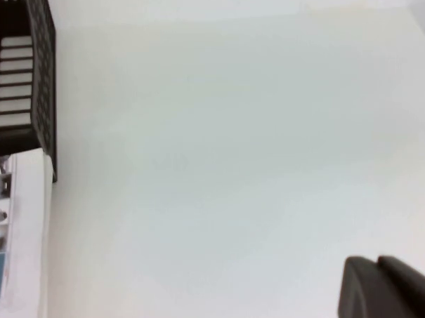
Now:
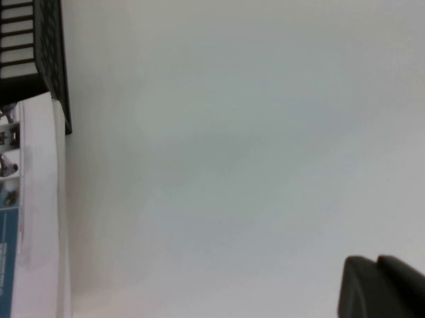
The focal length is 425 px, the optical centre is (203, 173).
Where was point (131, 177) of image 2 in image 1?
[109, 225]
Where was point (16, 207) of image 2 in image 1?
[3, 252]
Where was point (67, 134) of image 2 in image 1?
[54, 183]
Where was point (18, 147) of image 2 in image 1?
[9, 197]
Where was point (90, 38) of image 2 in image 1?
[80, 93]
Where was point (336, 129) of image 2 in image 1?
[299, 189]
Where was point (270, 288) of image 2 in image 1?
out of view
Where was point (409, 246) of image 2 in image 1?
hidden
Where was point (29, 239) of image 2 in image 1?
[13, 283]
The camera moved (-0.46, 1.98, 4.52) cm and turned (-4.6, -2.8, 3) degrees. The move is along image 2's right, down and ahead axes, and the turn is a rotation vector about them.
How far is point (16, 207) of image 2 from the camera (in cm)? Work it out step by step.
Same point in image 1: (3, 252)
Lens distortion: small
With the camera's turn undone = (3, 252) rotated by (4.6, 2.8, -3) degrees = (33, 225)
Parallax in y = 225 - 207 = 18 px
Pixels from centre = 225 - 173 = 52 px
Depth = (focal length * move down - pixels from centre * move ahead) / parallax = (425 * 1.98 - 52 * 4.52) / 18 = (841.5 - 235.04) / 18 = 606.46 / 18 = 33.7 cm
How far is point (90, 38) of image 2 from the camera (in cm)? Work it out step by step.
Same point in image 1: (80, 93)
Lens distortion: small
With the camera's turn undone = (80, 93) rotated by (4.6, 2.8, -3) degrees = (95, 64)
Parallax in y = 64 - 38 = 26 px
Pixels from centre = 64 - 173 = -109 px
Depth = (focal length * move down - pixels from centre * move ahead) / parallax = (425 * 1.98 - (-109) * 4.52) / 26 = (841.5 - (-492.68)) / 26 = 1334.18 / 26 = 51.3 cm
